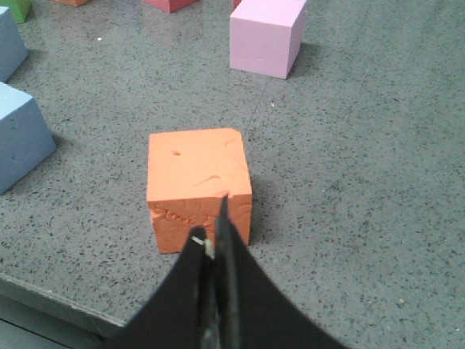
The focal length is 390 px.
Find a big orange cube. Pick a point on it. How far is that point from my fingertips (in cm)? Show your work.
Where the fingertips would meet: pixel (216, 255), depth ≈ 11.7 cm
Big orange cube: pixel (197, 166), depth ≈ 24.8 cm
Ahead = object depth - fingertip depth = 24.8 - 11.7 = 13.1 cm
Right of the fingertips ≈ -0.9 cm
Down from the fingertips ≈ -2.0 cm
Total distance = √(ahead² + right² + down²) = √(13.1² + (-0.9)² + (-2.0)²) = 13.3 cm
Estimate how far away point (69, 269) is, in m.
0.27
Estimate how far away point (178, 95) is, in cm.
39.7
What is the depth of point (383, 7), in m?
0.52
